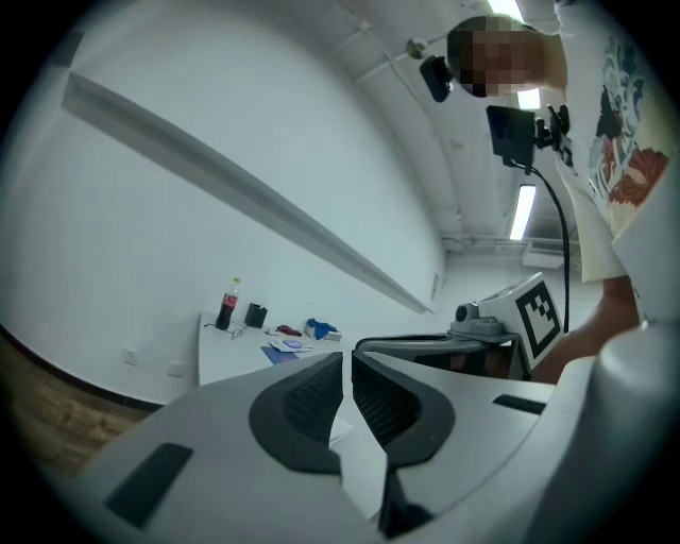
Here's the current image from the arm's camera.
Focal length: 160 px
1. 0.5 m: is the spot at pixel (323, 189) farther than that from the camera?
yes
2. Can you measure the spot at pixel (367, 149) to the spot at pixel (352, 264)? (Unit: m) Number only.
1.13
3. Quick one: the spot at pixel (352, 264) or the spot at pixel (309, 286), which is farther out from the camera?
spot at pixel (352, 264)
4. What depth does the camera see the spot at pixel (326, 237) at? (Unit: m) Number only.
1.23
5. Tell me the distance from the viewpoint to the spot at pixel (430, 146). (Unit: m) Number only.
1.59
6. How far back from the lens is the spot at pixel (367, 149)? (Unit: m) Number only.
1.31
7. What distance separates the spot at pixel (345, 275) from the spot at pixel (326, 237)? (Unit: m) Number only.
0.41
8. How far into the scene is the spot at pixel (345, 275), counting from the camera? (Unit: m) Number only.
1.47
